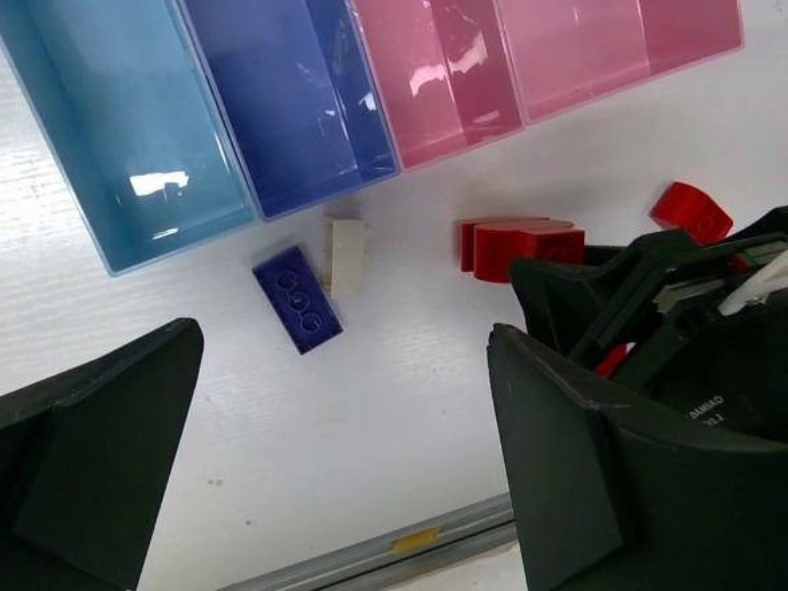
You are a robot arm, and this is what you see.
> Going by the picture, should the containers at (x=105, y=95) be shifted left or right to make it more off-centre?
Left.
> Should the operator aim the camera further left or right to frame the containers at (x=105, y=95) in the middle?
Left.
